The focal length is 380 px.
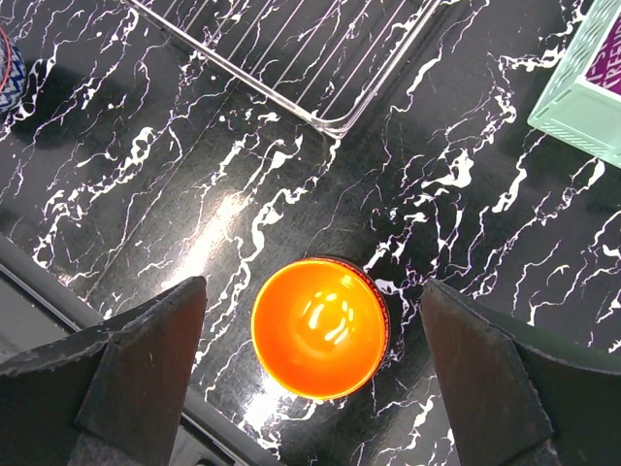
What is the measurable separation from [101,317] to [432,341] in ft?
1.328

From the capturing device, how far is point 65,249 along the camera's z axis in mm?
431

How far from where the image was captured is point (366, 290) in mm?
294

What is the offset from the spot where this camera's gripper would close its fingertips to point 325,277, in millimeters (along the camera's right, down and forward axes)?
(11, 15, 176)

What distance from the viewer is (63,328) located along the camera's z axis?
1.391ft

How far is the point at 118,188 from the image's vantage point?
1.406ft

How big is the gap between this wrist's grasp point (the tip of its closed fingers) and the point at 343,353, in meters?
0.192

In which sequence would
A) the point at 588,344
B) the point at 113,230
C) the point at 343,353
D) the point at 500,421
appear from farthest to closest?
1. the point at 113,230
2. the point at 588,344
3. the point at 343,353
4. the point at 500,421

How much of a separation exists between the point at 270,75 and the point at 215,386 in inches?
13.45

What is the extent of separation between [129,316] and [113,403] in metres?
0.027

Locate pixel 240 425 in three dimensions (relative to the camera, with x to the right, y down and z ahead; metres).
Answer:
(-0.078, 0.197, 0.395)

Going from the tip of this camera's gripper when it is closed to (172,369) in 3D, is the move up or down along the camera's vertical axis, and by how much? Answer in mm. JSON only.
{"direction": "down", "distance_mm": 21}

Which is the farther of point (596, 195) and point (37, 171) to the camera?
point (37, 171)

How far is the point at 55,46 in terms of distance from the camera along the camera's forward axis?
1.479ft

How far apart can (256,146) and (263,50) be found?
10.8 centimetres

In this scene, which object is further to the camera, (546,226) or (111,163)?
(111,163)

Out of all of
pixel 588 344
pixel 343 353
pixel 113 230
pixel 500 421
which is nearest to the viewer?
pixel 500 421

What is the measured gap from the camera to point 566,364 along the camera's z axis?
0.067m

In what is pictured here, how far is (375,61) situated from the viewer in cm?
40.4

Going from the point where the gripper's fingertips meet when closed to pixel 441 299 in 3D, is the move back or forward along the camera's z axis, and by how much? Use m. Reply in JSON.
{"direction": "back", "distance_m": 0.026}

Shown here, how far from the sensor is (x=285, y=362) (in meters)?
0.324

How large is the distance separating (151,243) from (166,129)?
0.423 ft

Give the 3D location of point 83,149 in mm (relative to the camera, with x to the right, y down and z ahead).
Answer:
(-268, -102, 437)

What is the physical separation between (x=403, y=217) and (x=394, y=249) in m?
0.033

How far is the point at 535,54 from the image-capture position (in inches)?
15.16

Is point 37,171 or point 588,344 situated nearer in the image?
point 588,344

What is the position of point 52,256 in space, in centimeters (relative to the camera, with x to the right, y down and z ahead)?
(-30.1, 2.3, 43.3)
